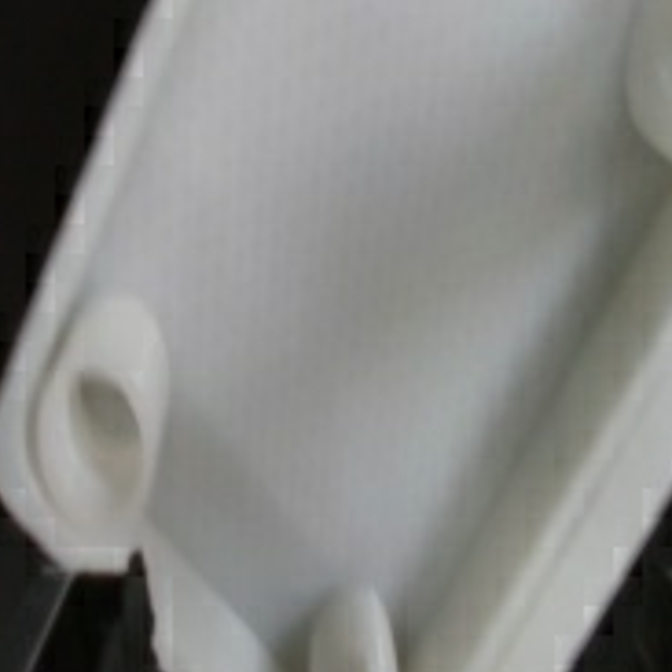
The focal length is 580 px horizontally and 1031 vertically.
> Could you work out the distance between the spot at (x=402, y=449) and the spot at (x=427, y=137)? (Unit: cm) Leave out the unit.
6.3
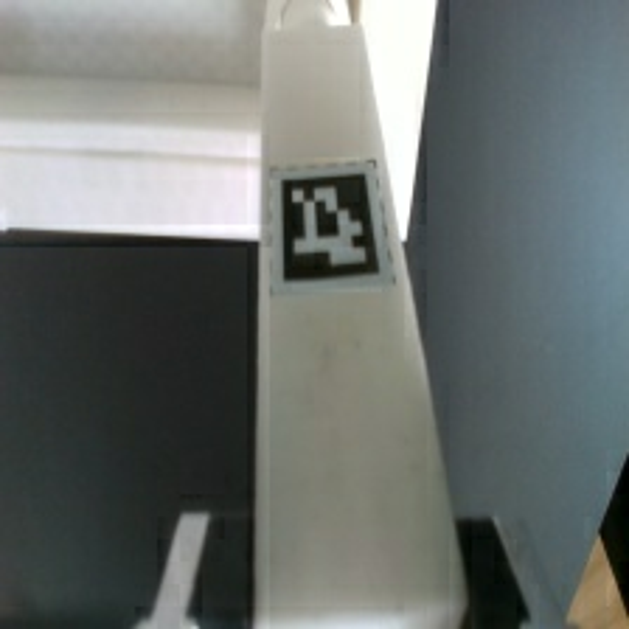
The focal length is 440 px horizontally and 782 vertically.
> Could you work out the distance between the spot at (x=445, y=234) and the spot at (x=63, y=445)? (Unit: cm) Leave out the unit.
24.2
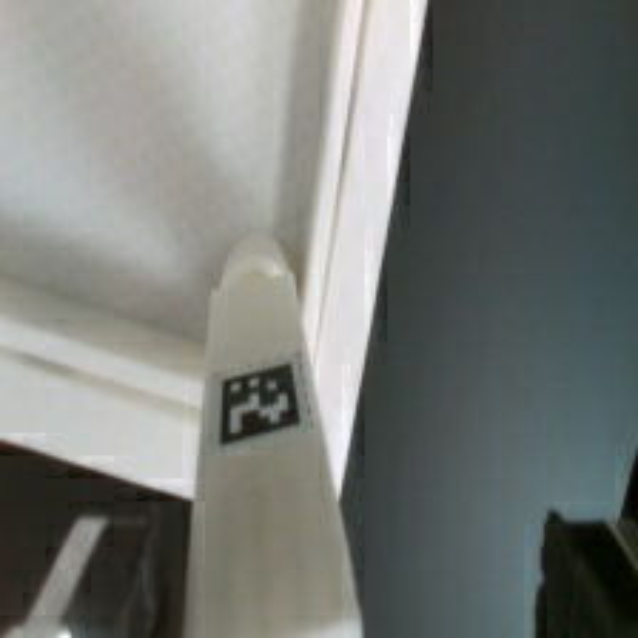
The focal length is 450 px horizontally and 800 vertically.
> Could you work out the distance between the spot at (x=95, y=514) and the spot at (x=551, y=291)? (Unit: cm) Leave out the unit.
23.8
